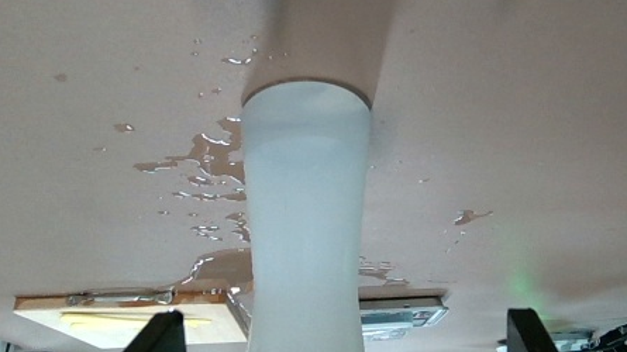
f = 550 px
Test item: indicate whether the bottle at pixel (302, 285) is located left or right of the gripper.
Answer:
Left.
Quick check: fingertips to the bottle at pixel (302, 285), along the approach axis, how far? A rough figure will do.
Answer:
0.07 m.
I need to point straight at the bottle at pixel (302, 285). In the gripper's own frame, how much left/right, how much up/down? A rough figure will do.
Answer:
Left: 0.02 m; down: 0.02 m.
